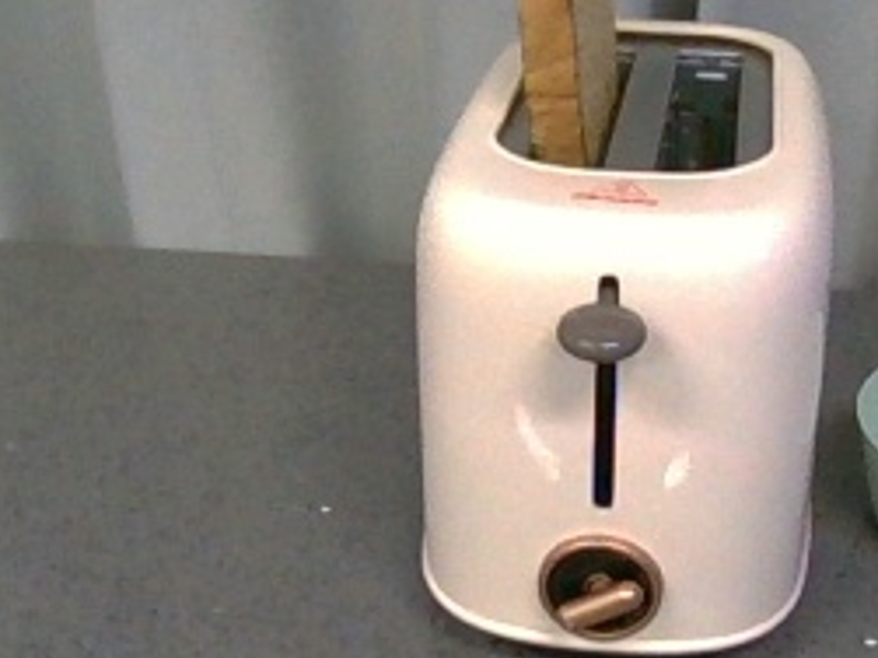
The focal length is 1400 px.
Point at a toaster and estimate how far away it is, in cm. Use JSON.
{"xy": [624, 309], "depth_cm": 38.3}
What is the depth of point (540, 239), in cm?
39.4
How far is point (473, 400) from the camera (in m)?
0.422
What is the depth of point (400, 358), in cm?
67.0
